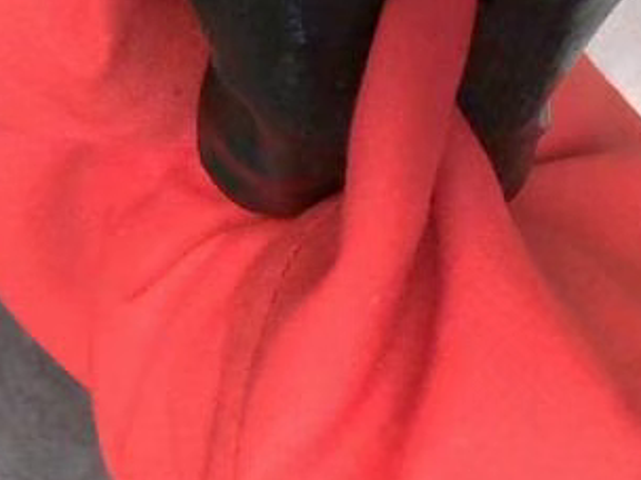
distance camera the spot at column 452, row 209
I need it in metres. About 0.067 metres.
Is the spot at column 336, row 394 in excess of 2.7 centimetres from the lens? yes
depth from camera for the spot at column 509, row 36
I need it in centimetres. It's 6.2 centimetres away.
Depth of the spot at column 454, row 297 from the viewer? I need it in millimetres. Looks like 67 millimetres.
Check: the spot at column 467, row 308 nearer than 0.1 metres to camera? yes
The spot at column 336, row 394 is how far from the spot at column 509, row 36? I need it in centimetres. Estimated: 3.0 centimetres.
